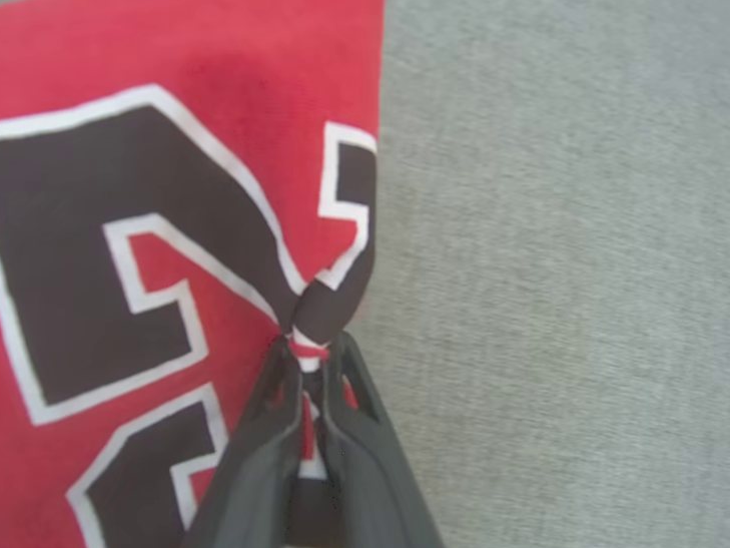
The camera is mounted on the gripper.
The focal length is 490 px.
Distance (the surface at [523, 295], the surface at [588, 326]): 2.5 centimeters.
distance camera to the surface at [441, 397]: 13.8 centimeters.
the surface at [533, 399] camera range: 14.7 centimeters.
depth at the surface at [549, 229]: 15.8 centimeters.
estimated depth of the surface at [489, 473]: 14.0 centimeters.
the surface at [523, 295] depth from viewpoint: 15.1 centimeters.
distance between the surface at [489, 473] and the surface at [549, 229]: 7.6 centimeters.
